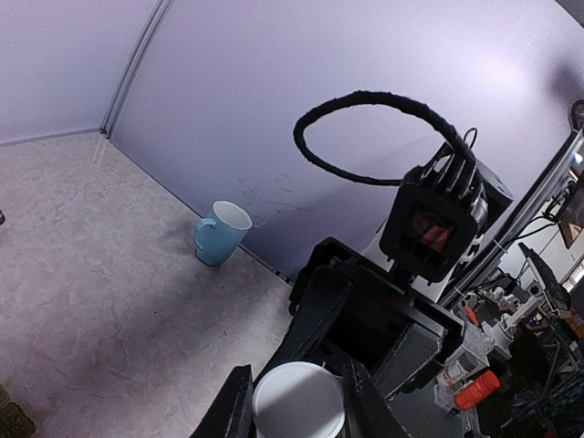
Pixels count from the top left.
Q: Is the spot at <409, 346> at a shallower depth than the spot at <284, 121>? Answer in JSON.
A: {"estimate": true}
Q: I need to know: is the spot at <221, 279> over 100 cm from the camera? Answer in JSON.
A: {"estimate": false}
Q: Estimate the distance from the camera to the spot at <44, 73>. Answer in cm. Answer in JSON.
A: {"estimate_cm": 50.7}
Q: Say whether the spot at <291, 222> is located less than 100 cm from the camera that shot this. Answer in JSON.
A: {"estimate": true}
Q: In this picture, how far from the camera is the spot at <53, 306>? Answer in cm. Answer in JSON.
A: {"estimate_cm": 34.4}
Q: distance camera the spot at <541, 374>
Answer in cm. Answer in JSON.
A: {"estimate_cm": 261.2}
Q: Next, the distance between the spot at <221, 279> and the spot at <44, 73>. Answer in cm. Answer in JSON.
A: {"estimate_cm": 60.4}
